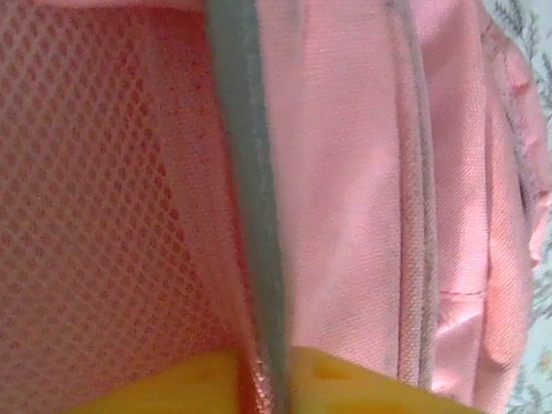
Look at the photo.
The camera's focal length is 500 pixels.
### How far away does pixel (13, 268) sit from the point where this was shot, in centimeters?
I'd say 9.5 cm.

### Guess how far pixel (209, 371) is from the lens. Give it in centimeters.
8.1 cm, roughly.

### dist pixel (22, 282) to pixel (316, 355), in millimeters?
Looks like 58 mm.

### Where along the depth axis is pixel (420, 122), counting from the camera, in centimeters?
13.4 cm from the camera.

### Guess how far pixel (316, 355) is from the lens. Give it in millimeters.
The camera is 86 mm from pixel (316, 355).

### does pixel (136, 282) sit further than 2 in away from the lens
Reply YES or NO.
YES.

